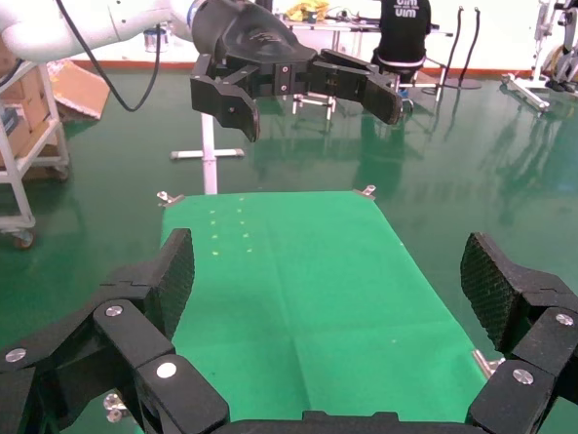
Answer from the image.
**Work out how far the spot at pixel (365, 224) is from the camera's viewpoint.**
112.7 cm

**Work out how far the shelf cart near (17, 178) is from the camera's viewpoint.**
183.0 cm

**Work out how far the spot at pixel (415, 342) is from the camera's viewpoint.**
79.1 cm

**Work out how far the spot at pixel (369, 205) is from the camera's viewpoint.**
120.7 cm

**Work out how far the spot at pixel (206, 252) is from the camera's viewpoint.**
103.1 cm

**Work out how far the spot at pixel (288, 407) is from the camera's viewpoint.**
68.5 cm

